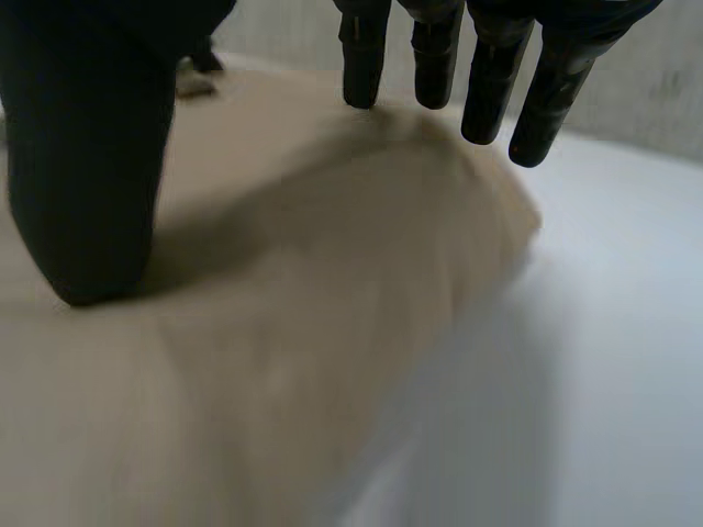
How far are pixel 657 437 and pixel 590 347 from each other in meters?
0.060

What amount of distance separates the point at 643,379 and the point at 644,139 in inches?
13.72

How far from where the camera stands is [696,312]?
0.290 m

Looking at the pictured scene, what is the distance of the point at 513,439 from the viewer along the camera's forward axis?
22.3 centimetres

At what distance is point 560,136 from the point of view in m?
0.488

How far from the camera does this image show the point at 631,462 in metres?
0.213

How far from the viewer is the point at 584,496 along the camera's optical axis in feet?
0.657

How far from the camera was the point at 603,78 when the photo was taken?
0.483m

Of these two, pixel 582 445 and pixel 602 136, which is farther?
pixel 602 136

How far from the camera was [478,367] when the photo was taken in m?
0.256

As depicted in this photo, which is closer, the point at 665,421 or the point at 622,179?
the point at 665,421

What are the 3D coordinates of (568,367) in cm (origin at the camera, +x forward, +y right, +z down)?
(25.7, 13.2, 6.4)

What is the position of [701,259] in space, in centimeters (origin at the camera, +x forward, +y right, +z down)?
(33.0, 27.3, 0.0)

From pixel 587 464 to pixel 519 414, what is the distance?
1.49 inches

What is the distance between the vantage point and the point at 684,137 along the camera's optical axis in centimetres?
46.0

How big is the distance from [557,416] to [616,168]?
1.034ft

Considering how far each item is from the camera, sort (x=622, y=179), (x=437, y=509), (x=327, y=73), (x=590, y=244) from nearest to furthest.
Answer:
(x=437, y=509)
(x=590, y=244)
(x=622, y=179)
(x=327, y=73)

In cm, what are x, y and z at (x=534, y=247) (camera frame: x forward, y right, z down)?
(33.7, 14.6, -1.0)

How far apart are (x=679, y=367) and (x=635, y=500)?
0.325 feet

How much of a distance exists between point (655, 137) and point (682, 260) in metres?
0.217

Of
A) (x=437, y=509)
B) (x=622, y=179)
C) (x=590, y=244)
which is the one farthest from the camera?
(x=622, y=179)

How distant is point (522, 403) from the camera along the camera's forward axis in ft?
0.784

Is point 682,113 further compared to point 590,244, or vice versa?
point 682,113
